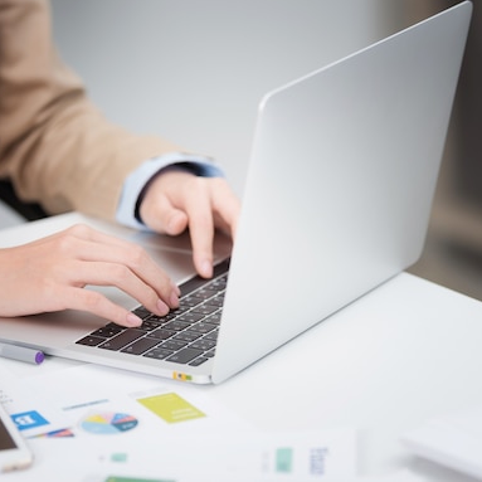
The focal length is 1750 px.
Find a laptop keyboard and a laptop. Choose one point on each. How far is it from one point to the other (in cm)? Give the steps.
Laptop keyboard: pixel (174, 326), depth ≈ 128.9 cm
Laptop: pixel (293, 217), depth ≈ 120.1 cm
Difference in the image plane ≈ 11.7 cm
Depth difference = 128.9 − 120.1 = 8.8 cm
Straight-line distance = √(difference in the image plane² + depth difference²) = √(11.7² + 8.8²) = 14.6 cm
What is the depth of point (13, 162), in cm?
167.1
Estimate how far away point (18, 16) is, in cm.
168.8
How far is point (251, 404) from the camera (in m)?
1.202
